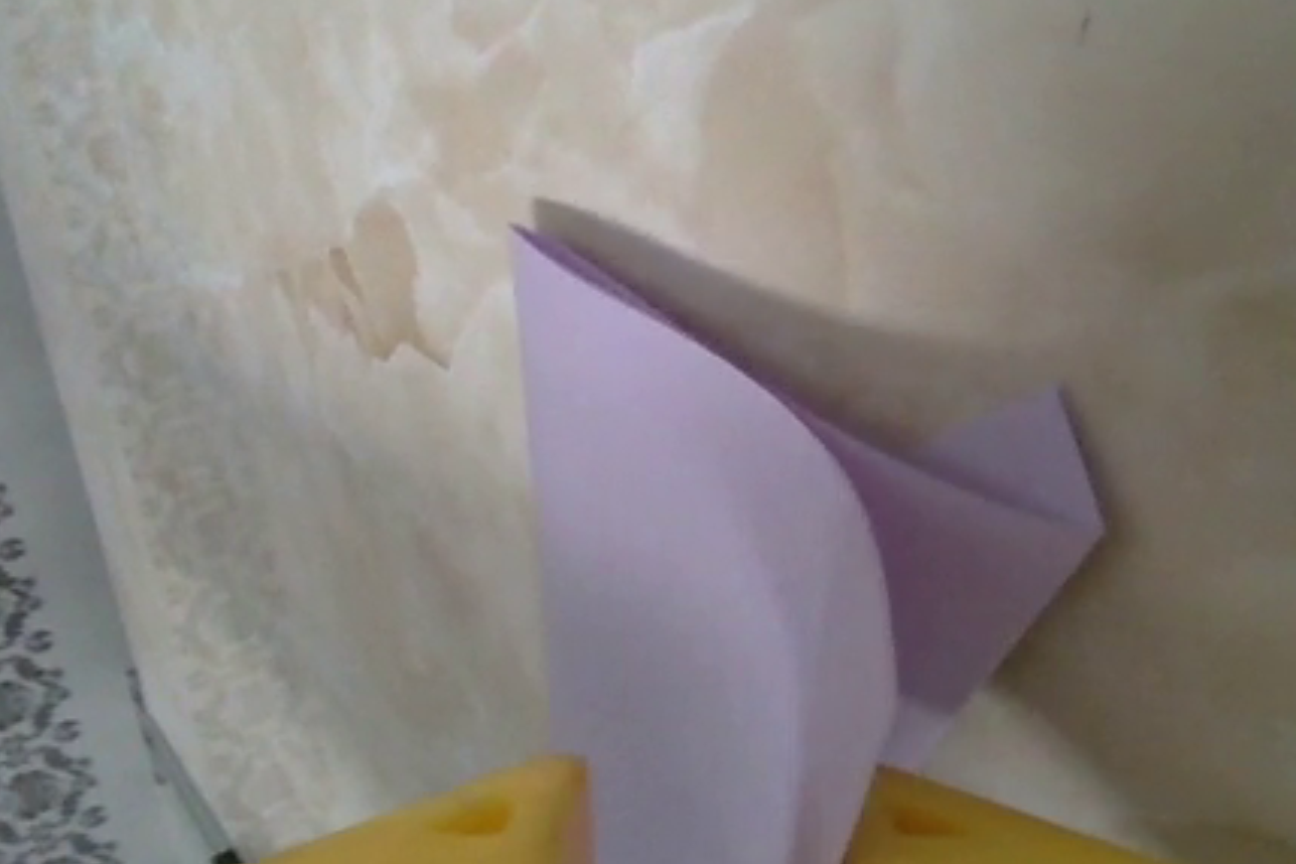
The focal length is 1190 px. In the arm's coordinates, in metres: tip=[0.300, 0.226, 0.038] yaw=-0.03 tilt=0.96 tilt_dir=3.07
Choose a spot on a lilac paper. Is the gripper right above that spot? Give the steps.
Lilac paper: pixel (696, 629)
Going straight down, the gripper lands at: (923, 700)
Offset right in the image ≈ -0.031 m
Offset up in the image ≈ -0.009 m (measured in the arm's xy plane; from this camera angle, the point appears above the landing spot)
Image right, in the arm's axes = (cos(yaw), sin(yaw)) = (cos(-0.03), sin(-0.03)) = (1.000, -0.030)
Image up, in the arm's axes = (-sin(yaw), cos(yaw)) = (0.030, 1.000)
Move = offset right · image right + offset up · image up = -0.031 · (1.000, -0.030) + (-0.009) · (0.030, 1.000) = (-0.031, -0.008) m
Goal = tip + move = (0.300, 0.226) + (-0.031, -0.008) = (0.269, 0.218) m
Distance to move = √((-0.031)² + (-0.008)²) = 0.032 m
Lined up (within 0.02 m)? 0.032 ≥ 0.02, so no
